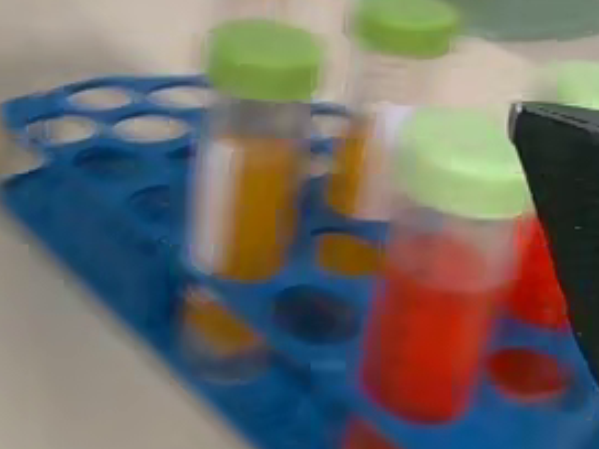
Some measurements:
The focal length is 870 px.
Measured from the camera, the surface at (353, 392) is 23.5 cm away.
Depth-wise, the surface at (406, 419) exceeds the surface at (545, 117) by 12.8 cm.
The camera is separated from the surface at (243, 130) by 24.1 cm.
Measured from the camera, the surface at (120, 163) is 32.5 cm away.
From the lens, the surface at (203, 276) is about 26.6 cm away.
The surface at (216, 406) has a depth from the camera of 28.0 cm.
